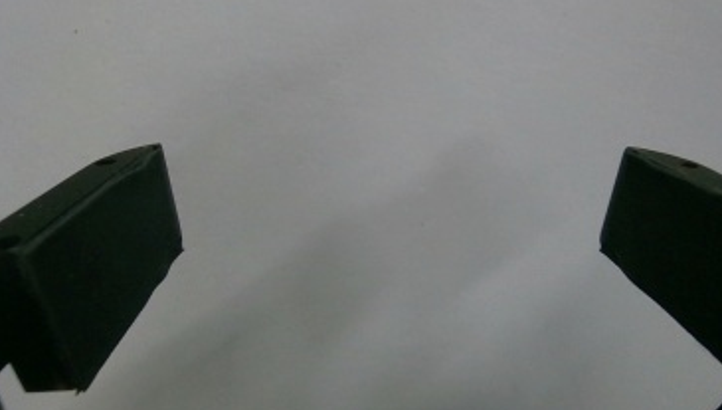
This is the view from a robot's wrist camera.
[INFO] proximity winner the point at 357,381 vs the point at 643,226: The point at 643,226.
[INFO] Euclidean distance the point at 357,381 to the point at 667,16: 8.2 inches.
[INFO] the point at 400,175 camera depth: 6.1 inches.
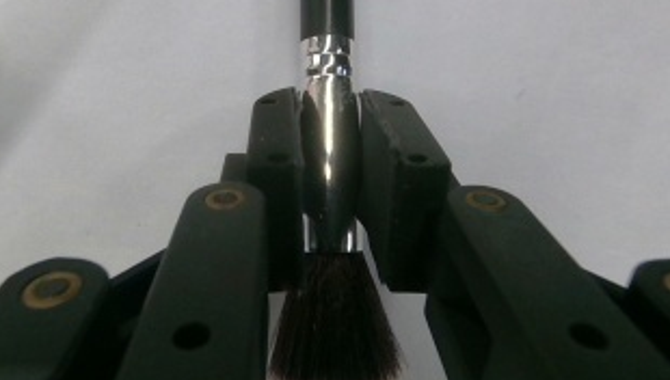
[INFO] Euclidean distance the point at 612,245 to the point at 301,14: 3.8 inches.
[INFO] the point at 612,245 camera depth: 4.8 inches.
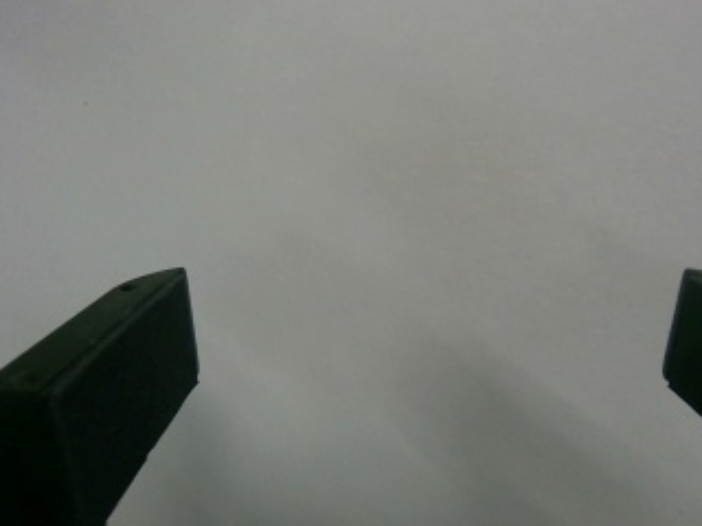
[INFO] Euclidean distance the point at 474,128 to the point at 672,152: 2.7 inches.
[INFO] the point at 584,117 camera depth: 6.7 inches.
